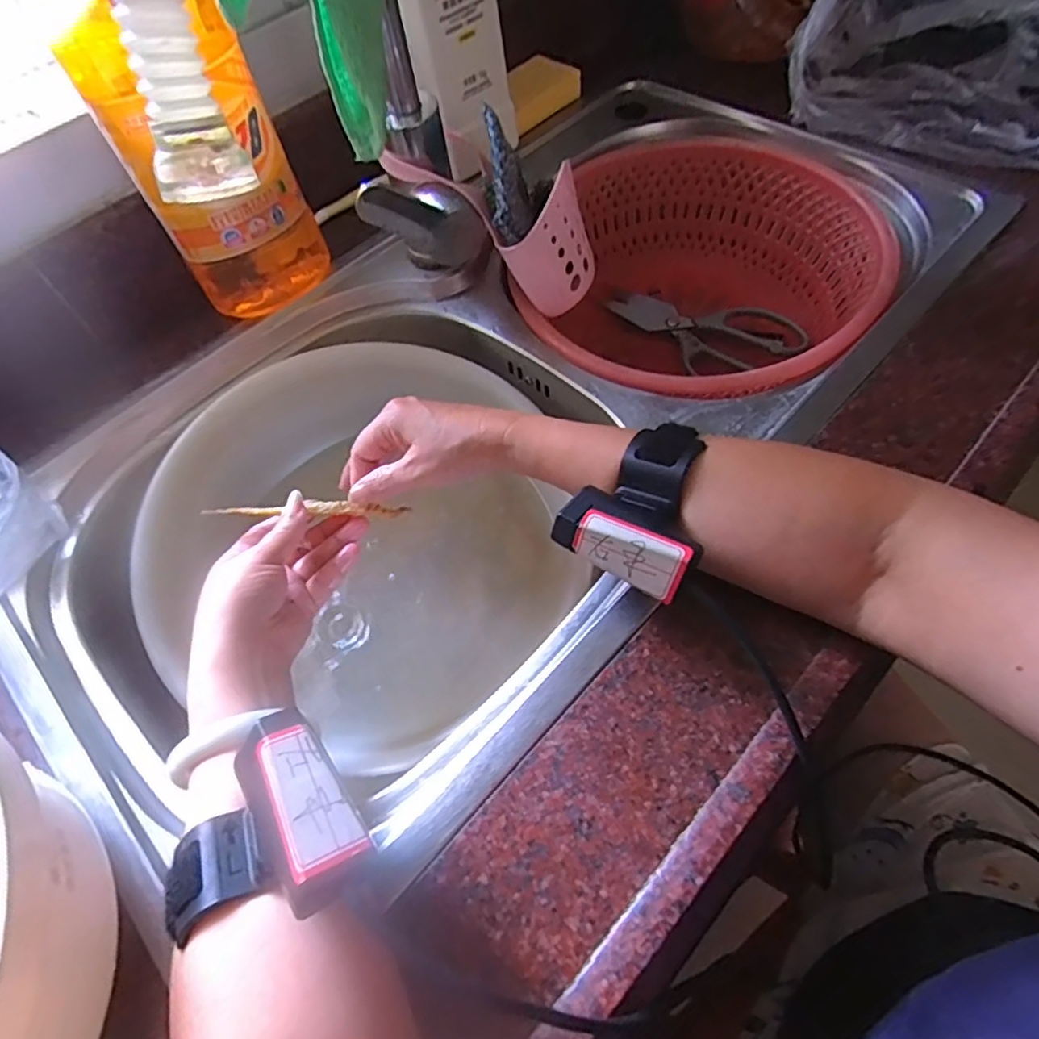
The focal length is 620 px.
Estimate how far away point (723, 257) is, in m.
0.484
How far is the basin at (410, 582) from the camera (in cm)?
46.7
